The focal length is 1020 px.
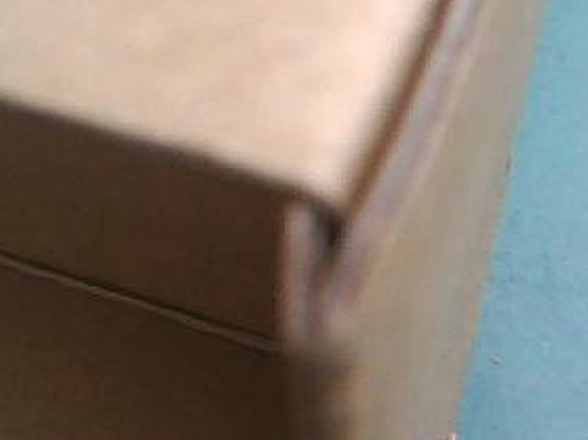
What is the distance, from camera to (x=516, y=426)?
269mm

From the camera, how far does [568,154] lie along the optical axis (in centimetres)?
29.8

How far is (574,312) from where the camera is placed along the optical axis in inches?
11.01

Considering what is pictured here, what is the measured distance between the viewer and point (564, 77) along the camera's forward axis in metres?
0.308

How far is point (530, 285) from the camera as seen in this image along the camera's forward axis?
28.3 cm
